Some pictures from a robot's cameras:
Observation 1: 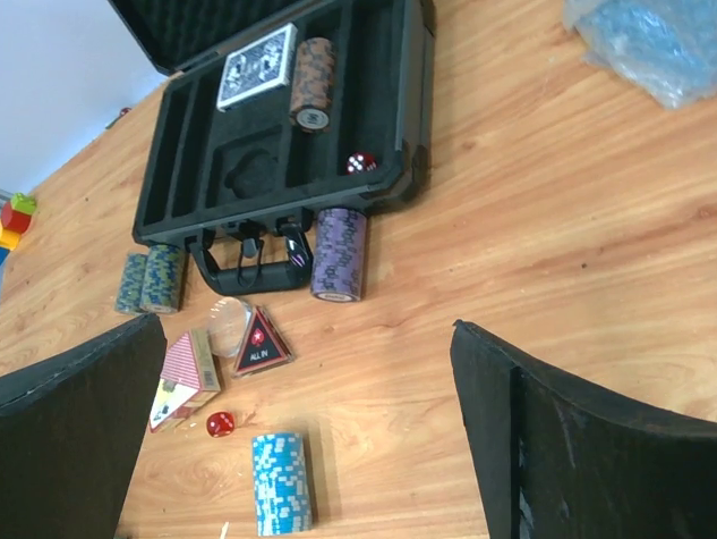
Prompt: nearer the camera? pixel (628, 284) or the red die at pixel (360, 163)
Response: pixel (628, 284)

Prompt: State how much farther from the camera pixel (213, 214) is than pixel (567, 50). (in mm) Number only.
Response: 85

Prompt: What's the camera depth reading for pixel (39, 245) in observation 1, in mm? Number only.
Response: 773

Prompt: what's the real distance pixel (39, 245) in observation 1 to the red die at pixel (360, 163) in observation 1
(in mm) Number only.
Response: 672

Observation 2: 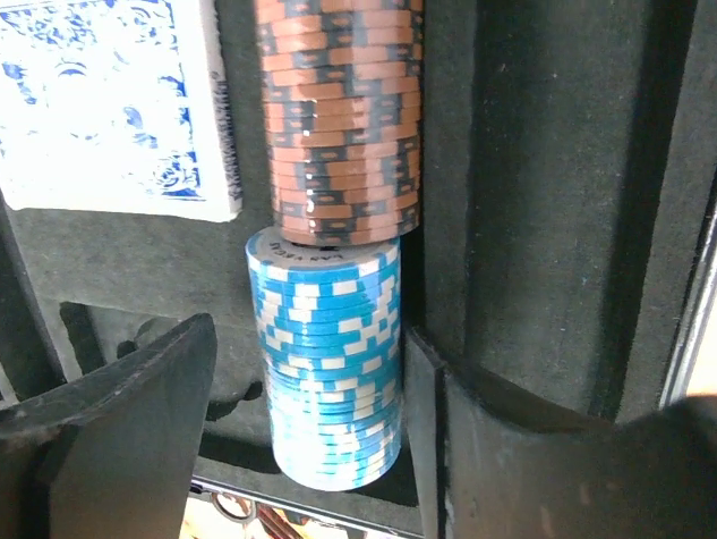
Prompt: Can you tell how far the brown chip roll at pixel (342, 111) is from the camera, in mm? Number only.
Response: 105

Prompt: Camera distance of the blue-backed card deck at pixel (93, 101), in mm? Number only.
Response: 133

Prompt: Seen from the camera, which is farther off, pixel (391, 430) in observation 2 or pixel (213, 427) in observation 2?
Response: pixel (213, 427) in observation 2

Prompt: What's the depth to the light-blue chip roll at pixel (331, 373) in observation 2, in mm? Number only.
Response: 122

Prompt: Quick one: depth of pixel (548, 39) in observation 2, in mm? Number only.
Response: 121

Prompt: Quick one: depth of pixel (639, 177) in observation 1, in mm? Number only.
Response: 309

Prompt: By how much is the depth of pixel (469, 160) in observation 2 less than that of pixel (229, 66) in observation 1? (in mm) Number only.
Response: 375

